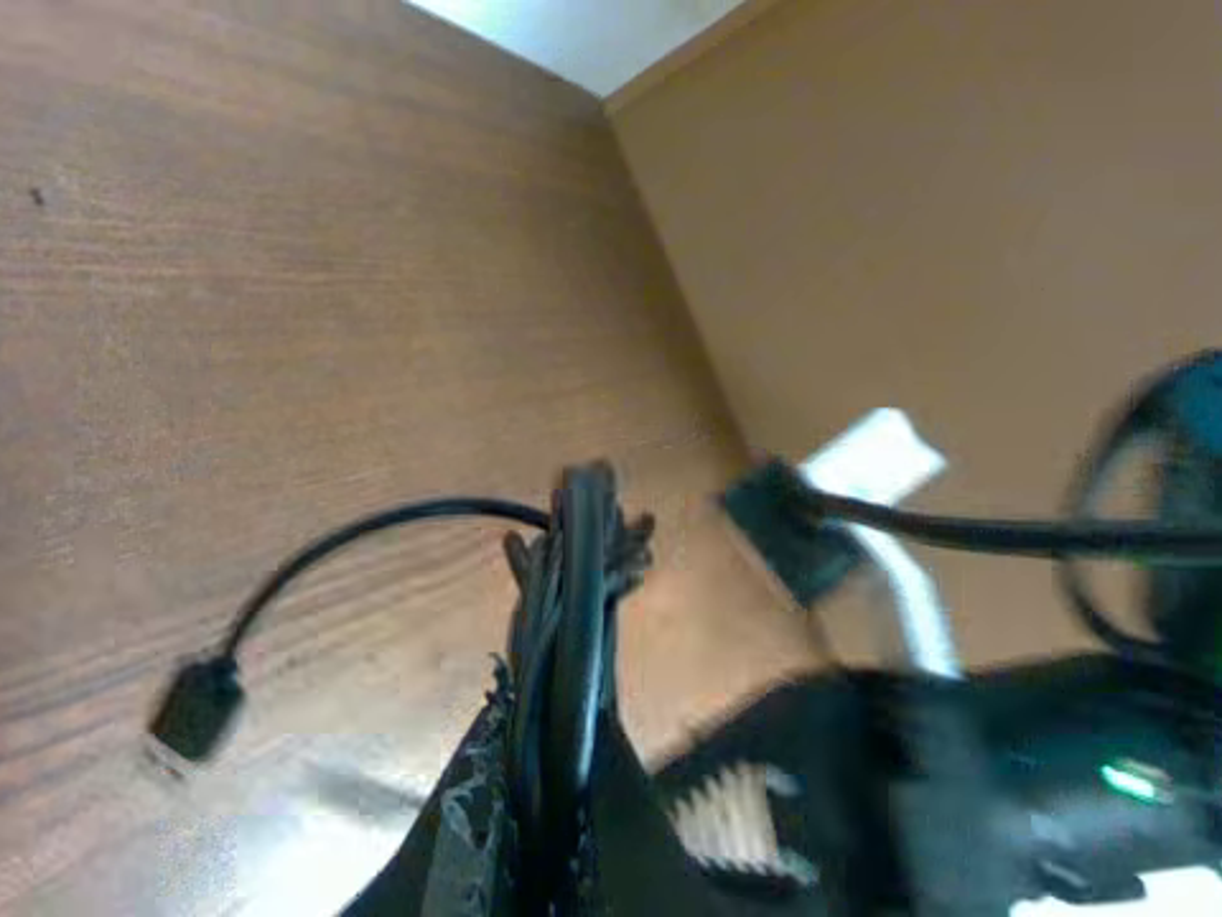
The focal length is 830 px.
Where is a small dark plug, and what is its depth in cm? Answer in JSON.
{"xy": [202, 701], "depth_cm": 30.8}
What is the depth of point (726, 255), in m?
0.921
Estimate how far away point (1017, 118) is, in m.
0.781
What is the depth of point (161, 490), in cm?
32.6
